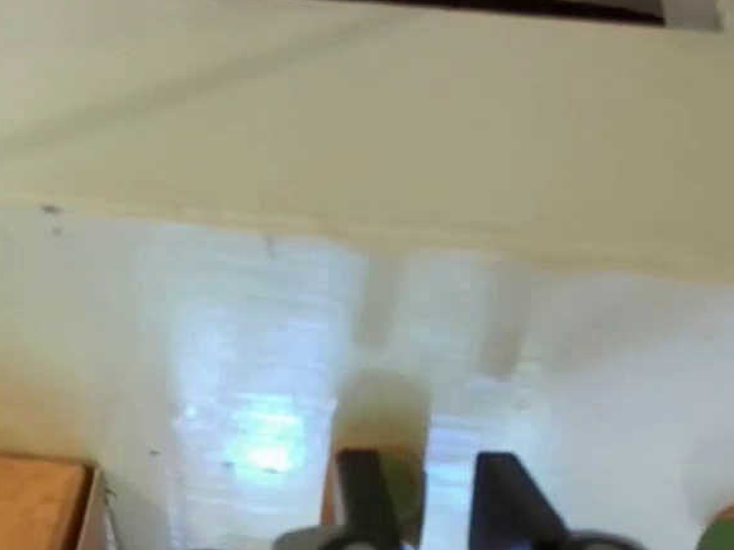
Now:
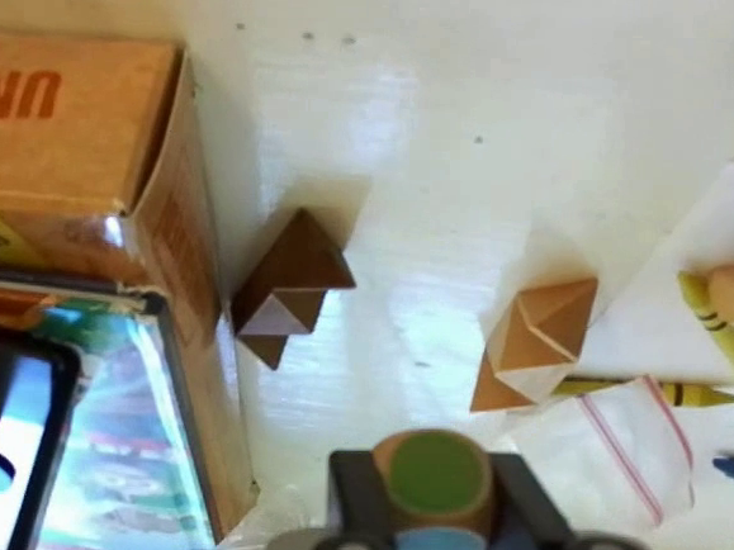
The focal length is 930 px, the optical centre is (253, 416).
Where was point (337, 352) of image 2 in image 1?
out of view
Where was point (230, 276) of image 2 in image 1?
out of view
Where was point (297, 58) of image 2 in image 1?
[217, 479]
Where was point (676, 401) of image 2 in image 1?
out of view
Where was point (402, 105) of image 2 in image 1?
hidden
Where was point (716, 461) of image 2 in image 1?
out of view
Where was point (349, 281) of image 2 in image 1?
out of view
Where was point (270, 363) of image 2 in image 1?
out of view
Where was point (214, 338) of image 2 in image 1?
out of view
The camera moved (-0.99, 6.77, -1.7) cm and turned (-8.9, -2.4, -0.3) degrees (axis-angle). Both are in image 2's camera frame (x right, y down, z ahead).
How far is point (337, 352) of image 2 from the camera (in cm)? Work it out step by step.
Same point in image 1: out of view, so can't triangulate
Estimated depth ≈ 34.8 cm
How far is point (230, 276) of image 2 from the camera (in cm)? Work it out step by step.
Same point in image 1: out of view, so can't triangulate
Estimated depth ≈ 31.1 cm
